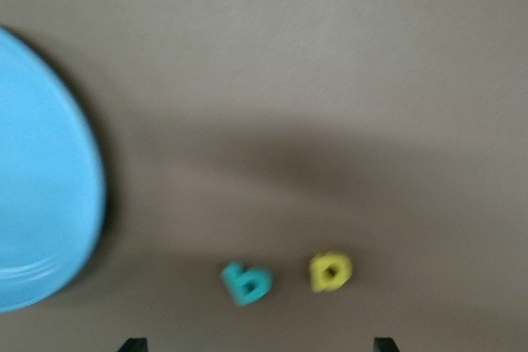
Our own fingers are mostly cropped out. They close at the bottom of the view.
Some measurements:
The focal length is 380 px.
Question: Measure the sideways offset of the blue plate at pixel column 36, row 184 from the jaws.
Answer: Left by 0.158 m

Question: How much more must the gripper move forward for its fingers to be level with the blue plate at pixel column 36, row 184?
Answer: 0.097 m

